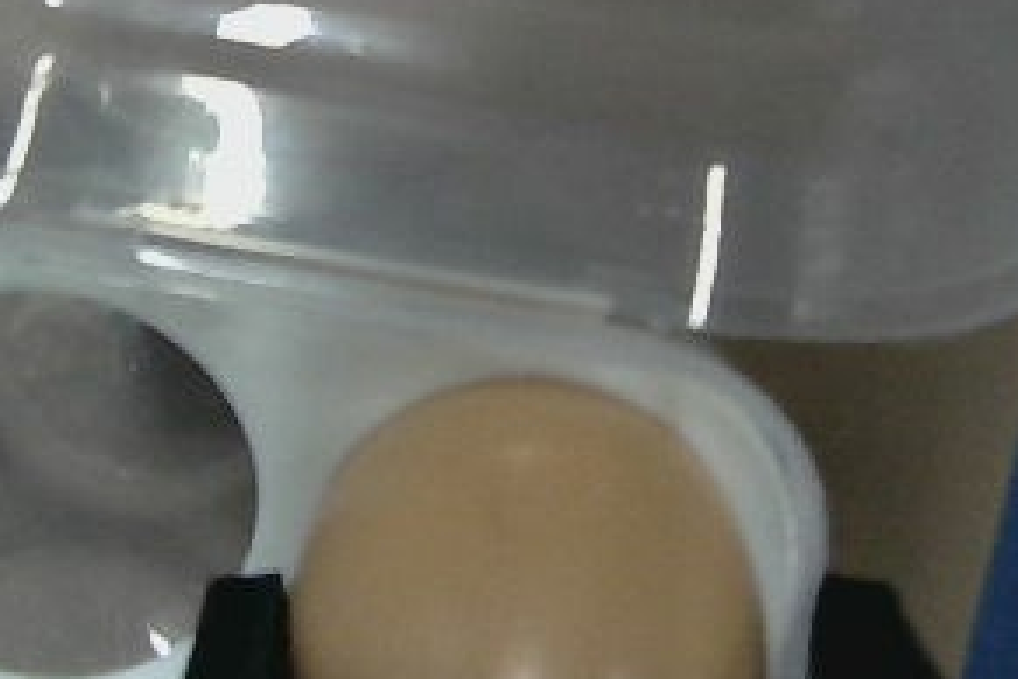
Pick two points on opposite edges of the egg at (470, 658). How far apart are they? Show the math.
True size ≈ 3.9 cm
Endpoints: (295, 658), (764, 658)
Size in the image = 764 - 295 = 469 px
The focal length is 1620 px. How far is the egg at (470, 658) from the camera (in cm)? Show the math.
Distance from the camera = focal length × true size / size in the image = 1620 × 3.9 / 469 = 13.5 cm
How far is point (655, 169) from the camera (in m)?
0.18
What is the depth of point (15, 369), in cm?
17.2
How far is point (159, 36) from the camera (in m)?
0.18
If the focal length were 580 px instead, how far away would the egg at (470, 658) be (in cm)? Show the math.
Distance from the camera = focal length × true size / size in the image = 580 × 3.9 / 469 = 4.8 cm
